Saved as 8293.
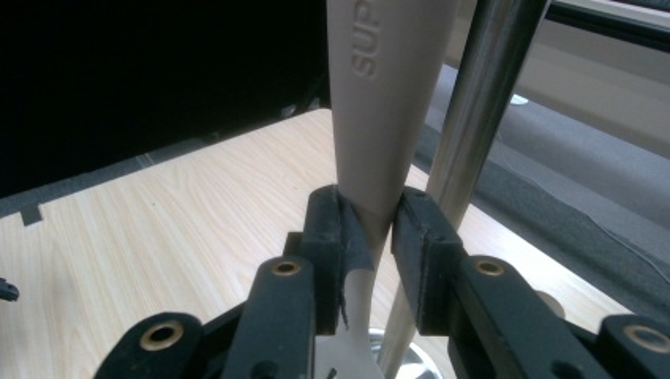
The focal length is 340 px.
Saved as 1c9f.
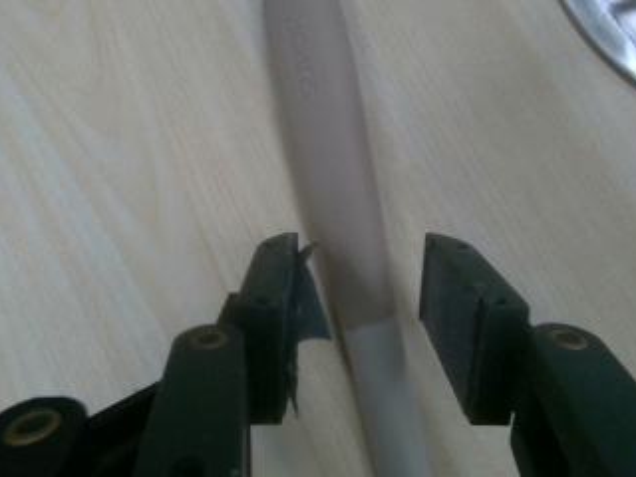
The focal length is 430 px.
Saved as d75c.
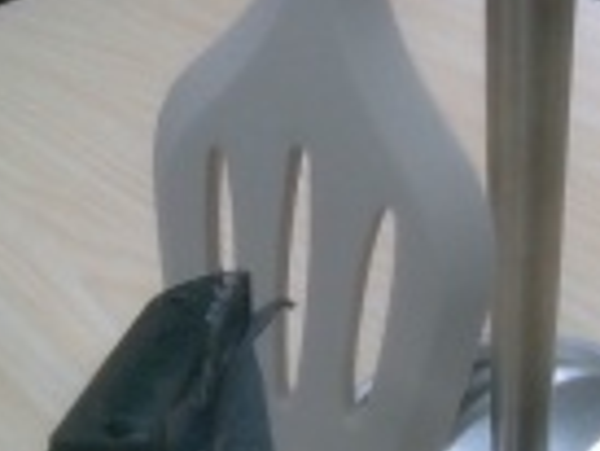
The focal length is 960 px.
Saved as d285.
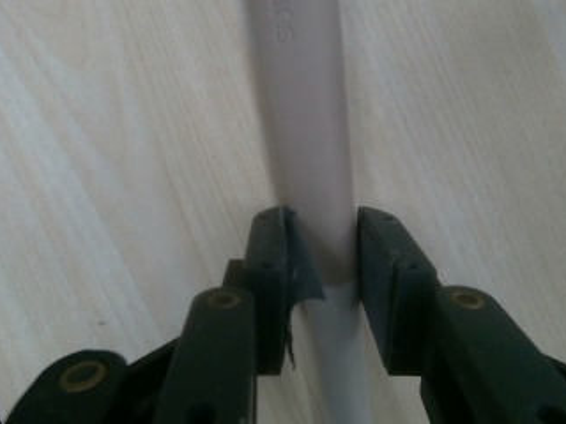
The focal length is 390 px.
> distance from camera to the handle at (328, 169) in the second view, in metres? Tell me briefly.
Maybe 0.121 m.
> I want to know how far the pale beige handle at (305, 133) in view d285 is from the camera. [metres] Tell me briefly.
Its depth is about 0.088 m.
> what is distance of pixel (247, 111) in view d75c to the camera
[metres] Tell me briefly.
Approximately 0.175 m.
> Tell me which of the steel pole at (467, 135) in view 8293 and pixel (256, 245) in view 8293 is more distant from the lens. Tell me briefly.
Pixel (256, 245) in view 8293 is the more distant one.
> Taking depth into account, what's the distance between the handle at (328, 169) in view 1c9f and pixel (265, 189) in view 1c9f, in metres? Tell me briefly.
About 0.021 m, straight-line.
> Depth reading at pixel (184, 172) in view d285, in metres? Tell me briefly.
That's 0.113 m.
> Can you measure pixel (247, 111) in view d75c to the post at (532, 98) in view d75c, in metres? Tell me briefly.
Close to 0.075 m.
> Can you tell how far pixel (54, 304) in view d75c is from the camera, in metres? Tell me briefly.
Depth: 0.417 m.
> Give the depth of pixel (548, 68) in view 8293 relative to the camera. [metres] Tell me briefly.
Approximately 1.575 m.
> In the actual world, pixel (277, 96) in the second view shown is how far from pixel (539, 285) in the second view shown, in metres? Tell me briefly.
It's about 0.096 m.
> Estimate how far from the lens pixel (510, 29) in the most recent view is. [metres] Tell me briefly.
Depth: 0.111 m.
